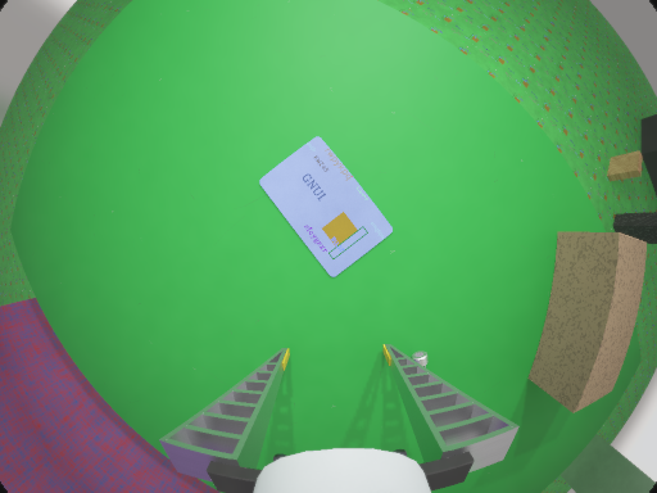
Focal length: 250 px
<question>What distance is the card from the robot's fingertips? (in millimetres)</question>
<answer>Around 103 millimeters</answer>
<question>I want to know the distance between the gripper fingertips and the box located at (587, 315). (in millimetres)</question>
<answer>Around 210 millimeters</answer>
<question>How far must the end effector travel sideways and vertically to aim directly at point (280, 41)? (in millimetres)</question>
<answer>Left: 47 millimeters, up: 251 millimeters</answer>
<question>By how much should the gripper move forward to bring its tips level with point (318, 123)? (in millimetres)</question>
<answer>Around 7 millimeters</answer>
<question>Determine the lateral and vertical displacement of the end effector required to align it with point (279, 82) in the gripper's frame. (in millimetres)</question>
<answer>Left: 44 millimeters, up: 203 millimeters</answer>
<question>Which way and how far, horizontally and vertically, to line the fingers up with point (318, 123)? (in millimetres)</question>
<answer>Left: 13 millimeters, up: 163 millimeters</answer>
